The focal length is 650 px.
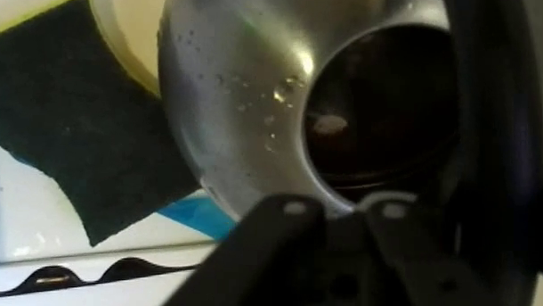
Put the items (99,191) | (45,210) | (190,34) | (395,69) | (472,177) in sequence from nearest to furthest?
(472,177), (395,69), (190,34), (99,191), (45,210)

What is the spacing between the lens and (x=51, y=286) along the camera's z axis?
0.399m

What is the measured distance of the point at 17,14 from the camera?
335 millimetres

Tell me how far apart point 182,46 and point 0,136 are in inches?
4.58

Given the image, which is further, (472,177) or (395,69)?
(395,69)

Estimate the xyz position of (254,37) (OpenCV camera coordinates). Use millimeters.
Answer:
(-6, -42, 238)

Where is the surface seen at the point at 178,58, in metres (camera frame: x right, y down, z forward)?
(-0.037, -0.038, 0.269)

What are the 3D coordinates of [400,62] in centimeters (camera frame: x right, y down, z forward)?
(4.8, -3.3, 23.6)

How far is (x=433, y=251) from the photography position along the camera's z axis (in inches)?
4.39

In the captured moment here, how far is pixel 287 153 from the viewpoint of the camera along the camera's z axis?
238mm

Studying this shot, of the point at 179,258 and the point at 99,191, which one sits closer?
the point at 99,191

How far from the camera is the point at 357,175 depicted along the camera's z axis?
24.9 cm

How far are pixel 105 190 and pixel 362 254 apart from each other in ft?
0.841

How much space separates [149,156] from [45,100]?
0.182ft

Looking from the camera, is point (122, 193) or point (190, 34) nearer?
point (190, 34)

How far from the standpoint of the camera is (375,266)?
0.112 metres

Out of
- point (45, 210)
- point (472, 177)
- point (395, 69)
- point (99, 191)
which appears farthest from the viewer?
point (45, 210)

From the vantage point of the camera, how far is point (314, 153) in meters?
0.243

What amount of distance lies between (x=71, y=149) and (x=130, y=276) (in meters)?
0.097

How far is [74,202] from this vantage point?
0.349 meters

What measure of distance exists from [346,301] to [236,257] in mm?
20

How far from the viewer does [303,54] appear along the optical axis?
0.227 metres

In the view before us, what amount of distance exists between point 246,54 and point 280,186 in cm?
5.0
